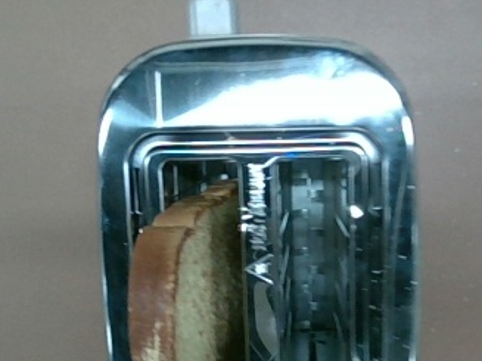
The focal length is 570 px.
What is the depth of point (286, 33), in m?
0.437
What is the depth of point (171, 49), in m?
0.261
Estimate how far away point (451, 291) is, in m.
0.469
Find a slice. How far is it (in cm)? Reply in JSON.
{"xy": [186, 274], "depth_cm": 24.4}
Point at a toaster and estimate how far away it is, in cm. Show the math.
Pixel: (301, 120)
Edge pixels: (103, 263), (416, 254)
Span in pixels = √((416 - 103)² + (263 - 254)²) = 313 px
True span ≈ 15.0 cm
Distance from the camera = focal length × true span / span in pixels = 570 × 15.0 / 313 = 27.3 cm
